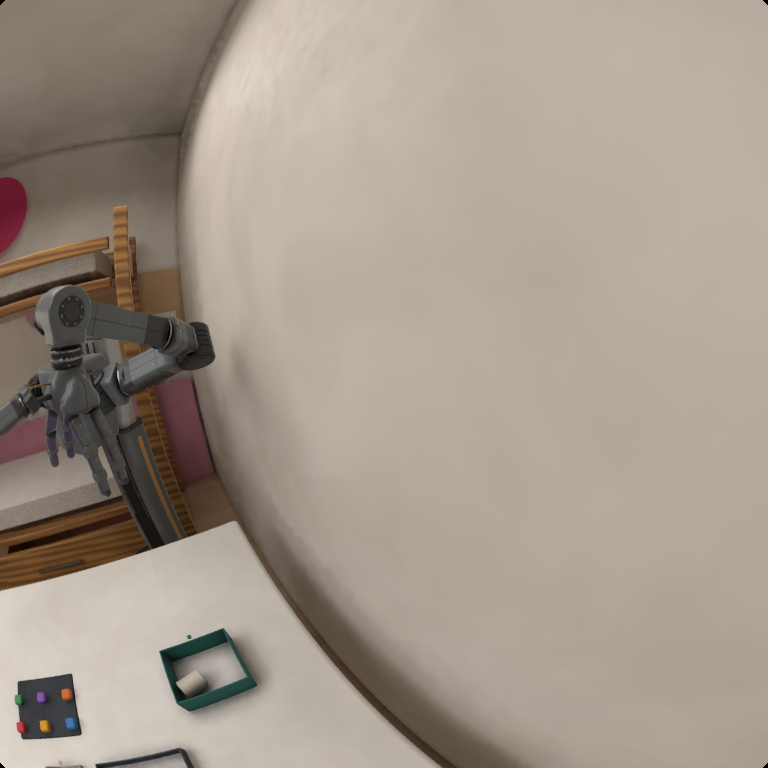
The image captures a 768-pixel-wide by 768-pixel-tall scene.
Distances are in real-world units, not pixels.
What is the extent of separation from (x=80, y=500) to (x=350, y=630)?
1.52m

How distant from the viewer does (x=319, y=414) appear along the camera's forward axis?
1.638ft

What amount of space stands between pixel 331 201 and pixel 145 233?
219.2cm

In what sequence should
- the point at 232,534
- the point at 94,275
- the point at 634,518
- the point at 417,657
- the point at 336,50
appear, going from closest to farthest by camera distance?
the point at 634,518, the point at 336,50, the point at 417,657, the point at 232,534, the point at 94,275

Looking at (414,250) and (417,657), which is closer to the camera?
(414,250)

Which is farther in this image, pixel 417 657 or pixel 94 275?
pixel 94 275

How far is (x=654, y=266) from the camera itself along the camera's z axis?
0.13 metres

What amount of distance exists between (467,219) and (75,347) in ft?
1.81

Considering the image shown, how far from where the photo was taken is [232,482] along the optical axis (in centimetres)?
170.1

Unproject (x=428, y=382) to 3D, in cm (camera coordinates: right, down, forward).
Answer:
(4.1, -0.1, 30.0)

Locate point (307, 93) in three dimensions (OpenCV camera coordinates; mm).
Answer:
(-113, -428, 334)

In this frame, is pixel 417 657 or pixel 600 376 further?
pixel 417 657

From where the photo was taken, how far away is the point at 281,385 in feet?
1.99

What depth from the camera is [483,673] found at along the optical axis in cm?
32.8

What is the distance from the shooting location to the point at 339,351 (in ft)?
1.34

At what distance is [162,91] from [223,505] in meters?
2.71

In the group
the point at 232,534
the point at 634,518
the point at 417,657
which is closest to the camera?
the point at 634,518

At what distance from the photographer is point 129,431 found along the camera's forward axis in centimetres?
91.7

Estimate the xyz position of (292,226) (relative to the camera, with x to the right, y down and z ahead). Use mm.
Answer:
(-138, -238, 439)

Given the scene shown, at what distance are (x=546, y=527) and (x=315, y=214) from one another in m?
0.44

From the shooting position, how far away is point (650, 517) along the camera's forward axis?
0.16 meters

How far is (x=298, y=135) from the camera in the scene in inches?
14.76
